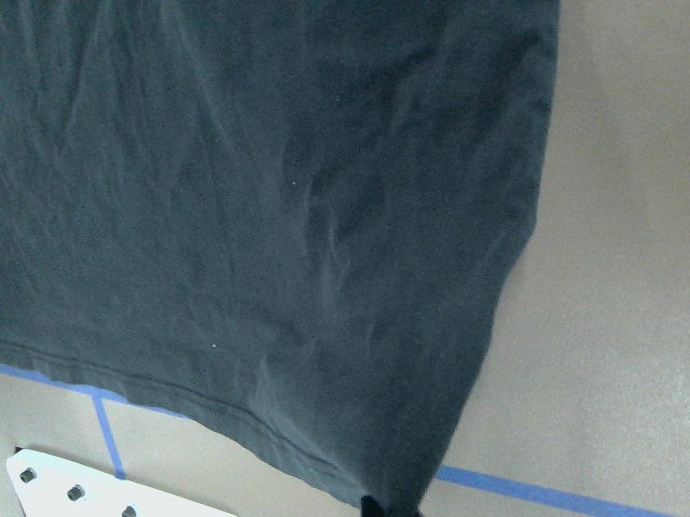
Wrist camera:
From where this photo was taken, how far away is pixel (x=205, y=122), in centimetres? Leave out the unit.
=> 23.6
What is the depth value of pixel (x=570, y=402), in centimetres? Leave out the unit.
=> 21.2
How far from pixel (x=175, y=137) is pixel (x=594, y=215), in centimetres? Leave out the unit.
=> 19.3
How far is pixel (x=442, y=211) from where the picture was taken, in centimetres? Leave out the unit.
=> 20.4
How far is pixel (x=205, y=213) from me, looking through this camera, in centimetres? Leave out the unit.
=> 25.6
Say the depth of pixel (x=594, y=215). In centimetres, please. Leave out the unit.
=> 18.4
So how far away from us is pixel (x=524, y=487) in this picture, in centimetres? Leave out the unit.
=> 23.5
